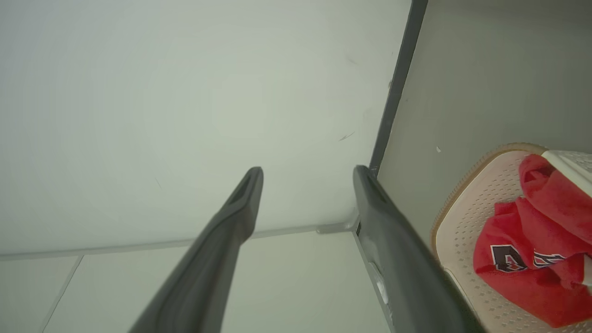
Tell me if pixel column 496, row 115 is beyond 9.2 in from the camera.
yep
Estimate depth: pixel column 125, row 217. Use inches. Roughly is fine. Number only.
35
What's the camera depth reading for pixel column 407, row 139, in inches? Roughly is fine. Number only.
30
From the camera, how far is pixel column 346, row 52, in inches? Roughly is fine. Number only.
26
